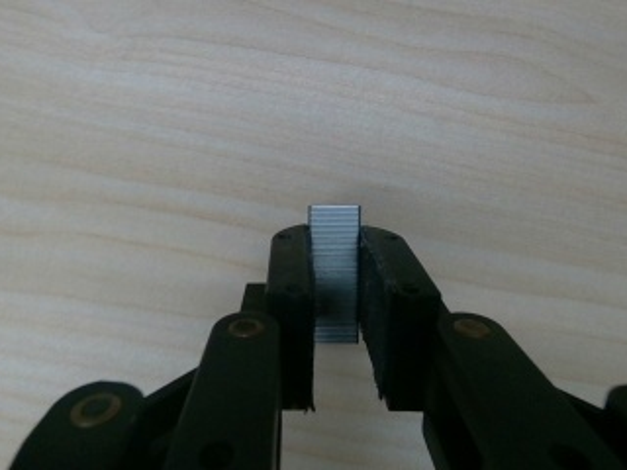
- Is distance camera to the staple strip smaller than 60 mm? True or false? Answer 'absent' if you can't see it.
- False.
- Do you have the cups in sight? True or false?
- False.
